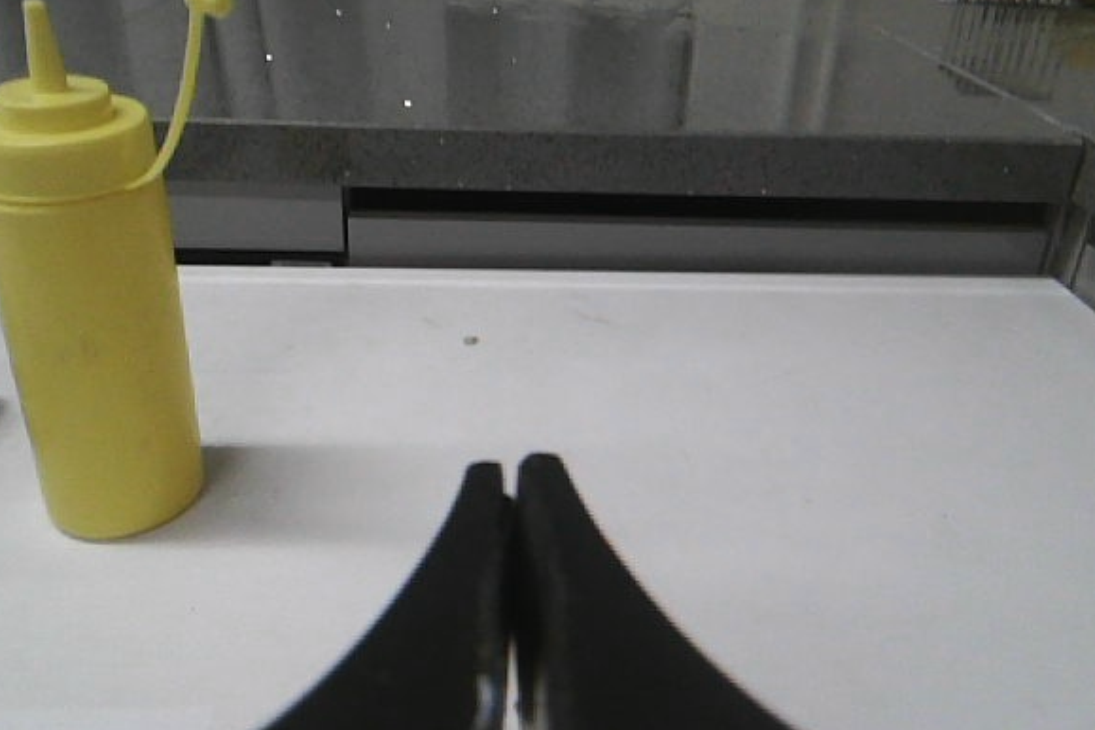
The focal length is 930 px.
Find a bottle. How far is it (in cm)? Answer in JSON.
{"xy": [61, 159], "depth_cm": 30.5}
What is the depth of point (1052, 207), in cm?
61.0
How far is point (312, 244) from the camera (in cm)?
60.7
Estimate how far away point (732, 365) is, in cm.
50.6
